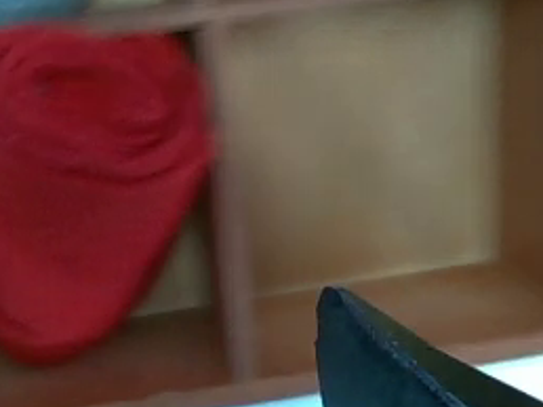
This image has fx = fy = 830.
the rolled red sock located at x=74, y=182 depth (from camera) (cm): 17.7
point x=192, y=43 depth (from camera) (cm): 17.8
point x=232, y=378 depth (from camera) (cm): 19.4
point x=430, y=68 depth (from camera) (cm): 22.6
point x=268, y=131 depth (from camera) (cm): 22.1
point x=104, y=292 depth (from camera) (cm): 19.1
